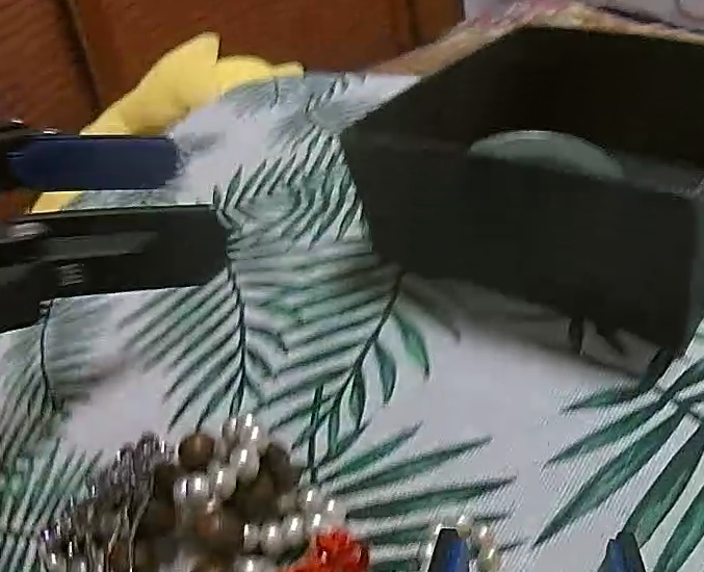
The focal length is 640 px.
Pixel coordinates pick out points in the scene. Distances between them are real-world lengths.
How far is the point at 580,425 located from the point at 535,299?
0.177ft

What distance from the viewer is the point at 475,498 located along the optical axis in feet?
0.520

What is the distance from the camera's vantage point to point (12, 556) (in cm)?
19.5

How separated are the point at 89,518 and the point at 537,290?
0.162m

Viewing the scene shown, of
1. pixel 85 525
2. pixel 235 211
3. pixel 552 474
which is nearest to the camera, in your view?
pixel 552 474

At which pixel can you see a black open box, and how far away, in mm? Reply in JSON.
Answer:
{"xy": [572, 214], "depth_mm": 173}

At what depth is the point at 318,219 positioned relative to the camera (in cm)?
29.6

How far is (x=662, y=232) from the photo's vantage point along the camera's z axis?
0.154 metres

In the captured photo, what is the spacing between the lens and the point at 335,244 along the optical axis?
0.276 m

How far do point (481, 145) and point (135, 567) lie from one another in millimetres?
204

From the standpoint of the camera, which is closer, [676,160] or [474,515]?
[474,515]

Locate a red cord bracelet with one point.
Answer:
(336, 555)

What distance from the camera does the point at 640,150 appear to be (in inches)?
10.53

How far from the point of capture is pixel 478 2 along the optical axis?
2.306 m

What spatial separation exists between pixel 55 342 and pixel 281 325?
13.1 cm

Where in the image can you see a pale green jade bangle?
(546,152)

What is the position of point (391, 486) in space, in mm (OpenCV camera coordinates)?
(10, 55, 170)

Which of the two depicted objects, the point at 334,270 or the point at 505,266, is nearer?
the point at 505,266

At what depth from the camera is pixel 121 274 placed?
0.134 meters

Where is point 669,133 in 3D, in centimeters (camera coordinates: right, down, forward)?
(13.5, -7.2, 25.4)
